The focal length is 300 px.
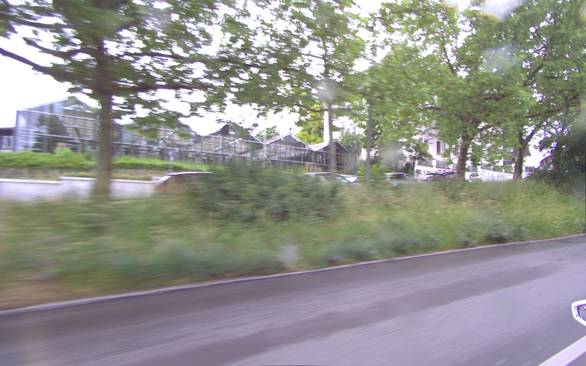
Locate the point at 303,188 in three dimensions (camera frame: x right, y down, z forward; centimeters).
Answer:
(22, 7, 776)

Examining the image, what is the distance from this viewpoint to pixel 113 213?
6.28m

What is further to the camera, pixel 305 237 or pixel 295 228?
pixel 295 228

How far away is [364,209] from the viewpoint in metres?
9.46

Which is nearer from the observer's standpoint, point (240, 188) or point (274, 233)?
point (274, 233)

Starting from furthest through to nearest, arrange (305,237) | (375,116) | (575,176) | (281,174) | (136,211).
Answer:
1. (575,176)
2. (375,116)
3. (281,174)
4. (136,211)
5. (305,237)

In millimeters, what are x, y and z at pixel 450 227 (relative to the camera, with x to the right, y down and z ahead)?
(4409, 1160, 8538)

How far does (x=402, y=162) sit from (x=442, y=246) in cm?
2994

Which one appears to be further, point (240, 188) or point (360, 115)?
point (360, 115)

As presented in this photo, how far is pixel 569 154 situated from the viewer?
2193 centimetres

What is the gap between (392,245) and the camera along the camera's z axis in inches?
276

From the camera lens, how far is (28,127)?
20599 millimetres

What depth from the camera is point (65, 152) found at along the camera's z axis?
2080 cm

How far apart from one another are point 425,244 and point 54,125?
3174cm

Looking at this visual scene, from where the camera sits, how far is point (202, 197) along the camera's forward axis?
755 cm

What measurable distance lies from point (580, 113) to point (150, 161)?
37850 mm

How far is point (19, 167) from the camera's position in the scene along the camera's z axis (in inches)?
733

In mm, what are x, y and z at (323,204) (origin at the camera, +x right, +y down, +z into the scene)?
(765, 494, 8124)

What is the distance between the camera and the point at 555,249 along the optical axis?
8.09 metres

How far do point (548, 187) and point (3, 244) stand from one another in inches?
972

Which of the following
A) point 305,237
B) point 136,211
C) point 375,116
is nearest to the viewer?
point 305,237

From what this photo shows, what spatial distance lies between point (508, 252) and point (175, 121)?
1077cm

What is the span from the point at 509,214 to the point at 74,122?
1257 inches
